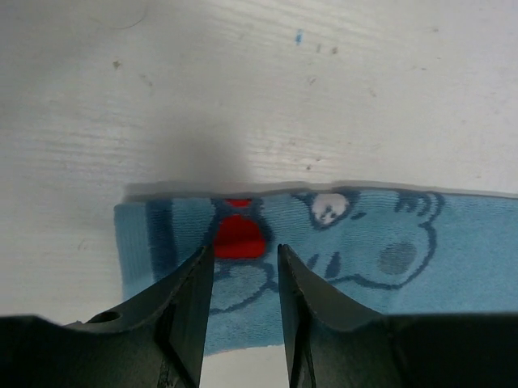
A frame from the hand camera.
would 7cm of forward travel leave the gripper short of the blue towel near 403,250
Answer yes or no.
No
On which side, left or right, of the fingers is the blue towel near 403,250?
Right
